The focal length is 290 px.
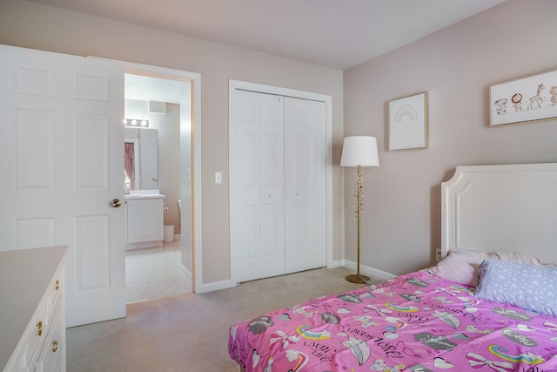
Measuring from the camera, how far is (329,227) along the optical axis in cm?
380

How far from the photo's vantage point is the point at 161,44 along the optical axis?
9.04 feet

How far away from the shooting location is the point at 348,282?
127 inches

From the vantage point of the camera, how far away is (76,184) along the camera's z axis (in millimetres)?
2299

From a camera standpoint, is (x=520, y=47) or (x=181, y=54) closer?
(x=520, y=47)

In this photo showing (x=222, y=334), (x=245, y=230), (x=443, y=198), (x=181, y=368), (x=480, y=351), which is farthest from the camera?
(x=245, y=230)

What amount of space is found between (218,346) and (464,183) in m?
2.33

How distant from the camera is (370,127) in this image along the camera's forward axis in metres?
3.48

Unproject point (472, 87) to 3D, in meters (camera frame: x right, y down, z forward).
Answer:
(1.64, -0.83, 2.50)

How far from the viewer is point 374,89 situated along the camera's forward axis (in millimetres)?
3404

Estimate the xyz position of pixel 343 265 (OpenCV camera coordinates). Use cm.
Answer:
(86, 104, 388)

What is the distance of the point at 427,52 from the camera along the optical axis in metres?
2.84

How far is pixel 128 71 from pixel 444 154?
9.74ft

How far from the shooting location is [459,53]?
257 cm

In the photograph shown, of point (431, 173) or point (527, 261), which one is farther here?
point (431, 173)

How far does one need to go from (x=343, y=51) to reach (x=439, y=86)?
107 cm

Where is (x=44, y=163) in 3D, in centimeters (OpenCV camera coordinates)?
(-175, -17, 220)

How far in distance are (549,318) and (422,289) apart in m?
0.61

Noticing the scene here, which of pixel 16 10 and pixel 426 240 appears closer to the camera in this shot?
pixel 16 10

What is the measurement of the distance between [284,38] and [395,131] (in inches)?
58.9

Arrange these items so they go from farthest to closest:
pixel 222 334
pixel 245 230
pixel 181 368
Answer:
pixel 245 230
pixel 222 334
pixel 181 368

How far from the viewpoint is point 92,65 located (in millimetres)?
2330

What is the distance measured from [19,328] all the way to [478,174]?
2839 mm
